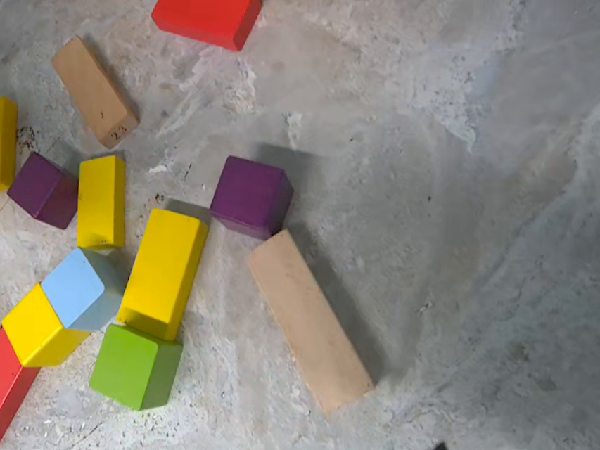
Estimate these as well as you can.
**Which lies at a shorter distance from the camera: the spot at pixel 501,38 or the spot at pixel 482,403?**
The spot at pixel 482,403

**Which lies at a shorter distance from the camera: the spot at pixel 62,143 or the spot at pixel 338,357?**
The spot at pixel 338,357

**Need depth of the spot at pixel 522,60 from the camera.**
Approx. 0.255 meters

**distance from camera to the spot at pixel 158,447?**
Approx. 0.232 meters

